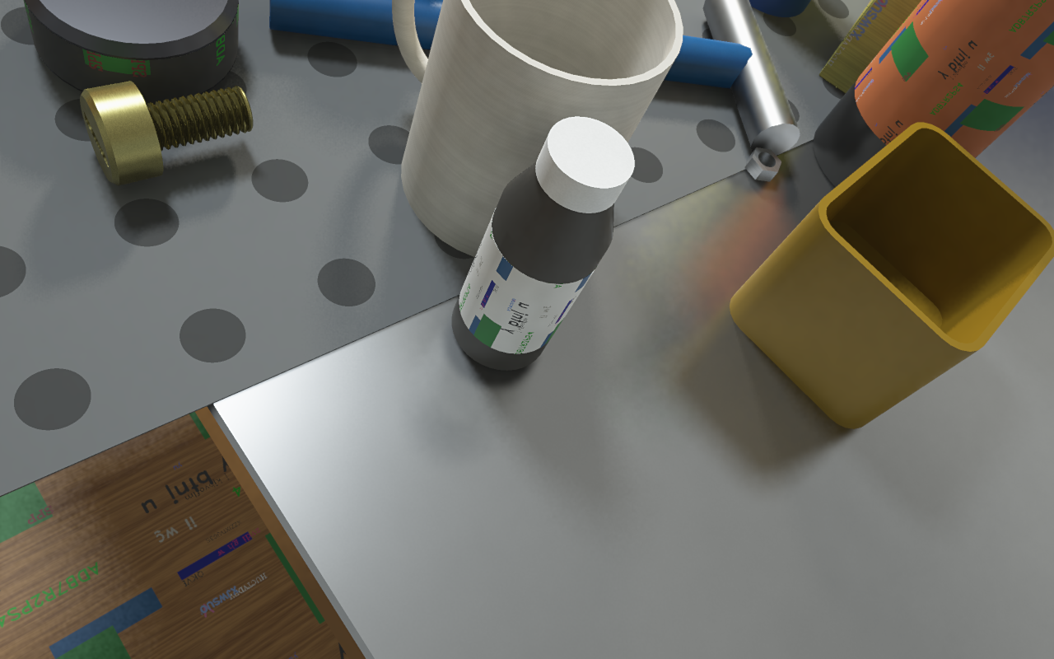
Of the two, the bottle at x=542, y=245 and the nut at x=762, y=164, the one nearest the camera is the bottle.
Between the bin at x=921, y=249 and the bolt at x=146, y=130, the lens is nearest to the bolt.
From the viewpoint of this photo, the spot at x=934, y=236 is 43cm away.
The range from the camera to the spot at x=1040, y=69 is 39cm.
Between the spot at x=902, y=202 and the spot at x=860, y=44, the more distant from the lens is the spot at x=860, y=44.
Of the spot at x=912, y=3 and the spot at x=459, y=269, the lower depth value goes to the spot at x=459, y=269.
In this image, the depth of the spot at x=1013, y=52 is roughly 39cm.
